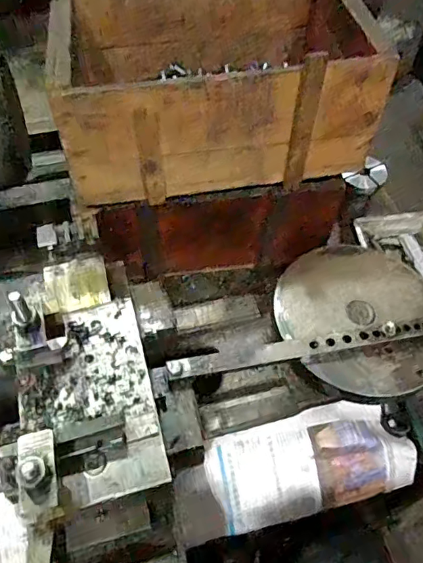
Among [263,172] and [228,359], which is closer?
[228,359]

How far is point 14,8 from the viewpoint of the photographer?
1049 mm

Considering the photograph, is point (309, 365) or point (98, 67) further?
point (98, 67)

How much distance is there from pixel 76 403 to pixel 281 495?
274 mm

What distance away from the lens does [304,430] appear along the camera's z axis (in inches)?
22.67

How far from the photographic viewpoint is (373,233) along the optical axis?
77.4cm

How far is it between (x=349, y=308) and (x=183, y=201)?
0.247 metres

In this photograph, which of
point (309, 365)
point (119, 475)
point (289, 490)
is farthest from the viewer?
point (289, 490)

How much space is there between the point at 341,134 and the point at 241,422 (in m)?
0.339

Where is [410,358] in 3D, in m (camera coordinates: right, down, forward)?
(0.208, 0.080, 0.518)

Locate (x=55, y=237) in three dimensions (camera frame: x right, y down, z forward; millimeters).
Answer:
(-177, -50, 552)

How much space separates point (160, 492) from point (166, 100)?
1.199ft

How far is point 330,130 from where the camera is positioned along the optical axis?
0.553m

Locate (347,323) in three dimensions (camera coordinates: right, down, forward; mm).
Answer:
(147, 46, 536)

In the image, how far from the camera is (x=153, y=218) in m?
0.652

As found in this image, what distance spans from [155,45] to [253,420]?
0.507m

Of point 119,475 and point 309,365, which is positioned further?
point 309,365

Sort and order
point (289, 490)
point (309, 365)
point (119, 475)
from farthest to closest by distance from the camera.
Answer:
point (289, 490)
point (309, 365)
point (119, 475)

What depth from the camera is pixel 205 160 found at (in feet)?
1.844

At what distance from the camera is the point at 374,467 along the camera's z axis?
58.0 cm

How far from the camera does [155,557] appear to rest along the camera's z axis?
1.328 feet

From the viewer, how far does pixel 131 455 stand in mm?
395

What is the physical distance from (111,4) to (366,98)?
0.342 meters
